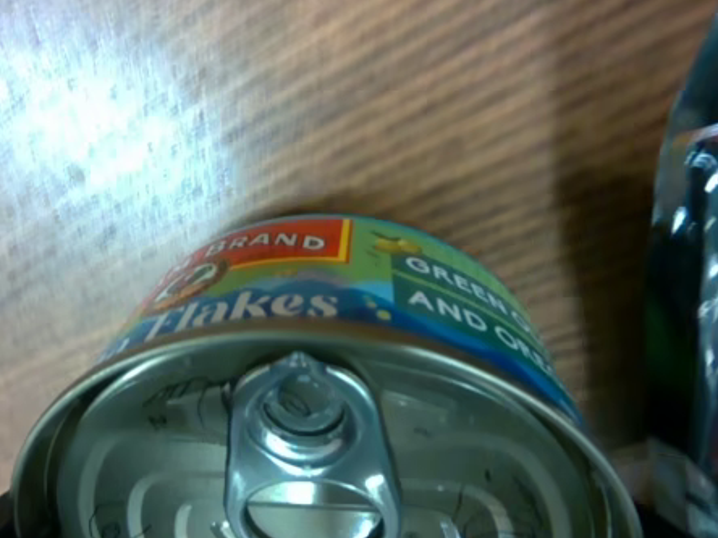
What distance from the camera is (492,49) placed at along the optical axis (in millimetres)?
69

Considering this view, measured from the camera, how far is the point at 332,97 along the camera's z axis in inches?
2.91

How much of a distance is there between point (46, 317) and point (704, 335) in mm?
110

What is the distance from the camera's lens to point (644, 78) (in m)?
0.068

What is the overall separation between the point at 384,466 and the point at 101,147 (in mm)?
65

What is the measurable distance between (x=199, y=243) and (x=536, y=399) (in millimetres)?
57

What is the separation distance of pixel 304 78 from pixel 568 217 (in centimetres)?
4.2

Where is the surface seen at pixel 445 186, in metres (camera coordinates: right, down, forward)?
(0.012, -0.012, 0.077)

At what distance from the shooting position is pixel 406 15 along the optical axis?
6.8cm

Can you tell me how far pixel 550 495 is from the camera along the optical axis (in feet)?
0.210

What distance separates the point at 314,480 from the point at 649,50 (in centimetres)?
6.6

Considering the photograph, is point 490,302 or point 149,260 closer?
point 490,302

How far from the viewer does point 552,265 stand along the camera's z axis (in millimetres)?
81

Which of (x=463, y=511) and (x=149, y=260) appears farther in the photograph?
(x=149, y=260)

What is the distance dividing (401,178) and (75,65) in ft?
0.171

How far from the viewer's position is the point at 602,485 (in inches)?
2.43

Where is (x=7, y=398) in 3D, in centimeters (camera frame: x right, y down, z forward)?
(-7.9, 2.9, 11.1)

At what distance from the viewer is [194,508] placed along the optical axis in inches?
2.67

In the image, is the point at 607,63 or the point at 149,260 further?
the point at 149,260

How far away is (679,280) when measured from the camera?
7.1cm

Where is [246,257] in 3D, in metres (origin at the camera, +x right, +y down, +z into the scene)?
(-0.015, -0.001, 0.068)
